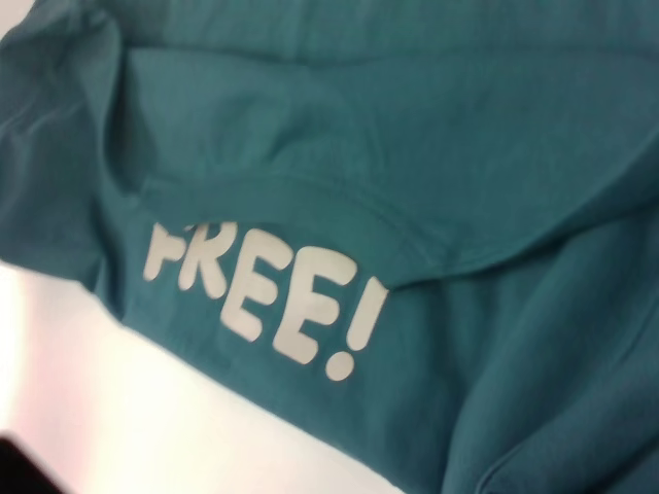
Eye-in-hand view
Is it more than 700 mm from the camera to pixel (270,378)? Write 1 for yes and 0 for no.
Answer:
0
What distance is there between the shirt at (412,124) and pixel (270,378)? Give it in mm.
Answer:
139
Range to pixel (540,53)? Give it in mm.
Answer:
257
Distance of the shirt at (412,124) from the lens? Give it in mm.
Answer:
283
Which is closest to the camera between pixel (489,319) and pixel (139,265)?
Answer:
pixel (489,319)
Can you tell how far pixel (637,98) is from the camera? Give it in mm.
Answer:
232
Is pixel (428,333) more distant from the camera than 200 mm? Write 1 for yes and 0 for no.
Answer:
1
